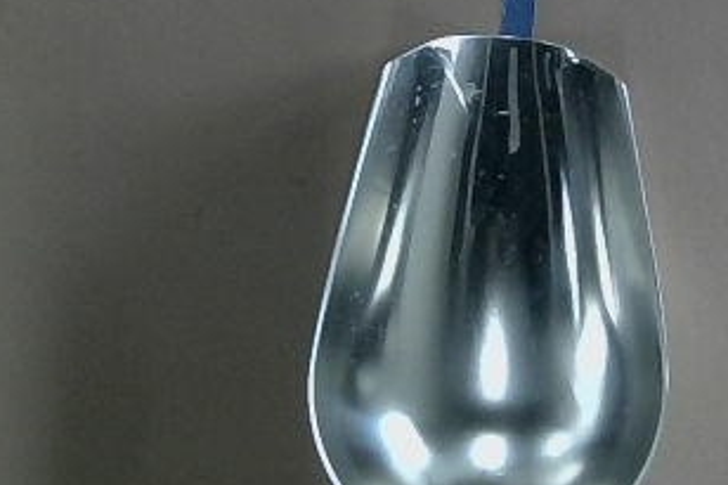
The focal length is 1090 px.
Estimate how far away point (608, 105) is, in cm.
32.5
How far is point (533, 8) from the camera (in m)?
0.33
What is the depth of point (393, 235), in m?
0.31
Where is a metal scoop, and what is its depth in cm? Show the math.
Location: (488, 351)
Opposite edges: (312, 355), (657, 424)
Size in pixels = sqrt((657 - 312)^2 + (424 - 355)^2) = 352 px
Real size ≈ 9.9 cm
Depth = focal length * real size / size in pixels = 1090 * 9.9 / 352 = 30.7 cm
